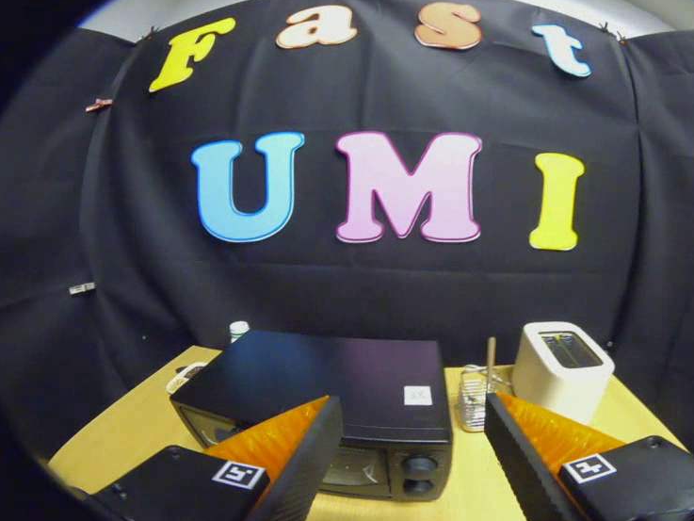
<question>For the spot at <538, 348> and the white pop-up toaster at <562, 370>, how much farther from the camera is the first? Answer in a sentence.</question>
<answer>I'd say 7.5 centimetres.</answer>
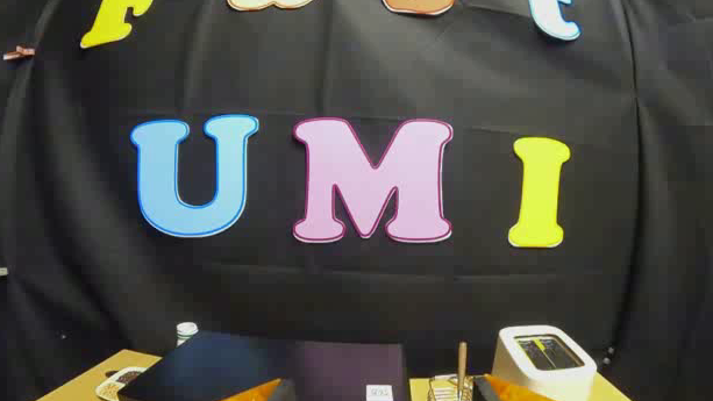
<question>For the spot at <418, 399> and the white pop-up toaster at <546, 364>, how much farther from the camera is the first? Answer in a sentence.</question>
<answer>I'd say 17.2 centimetres.</answer>
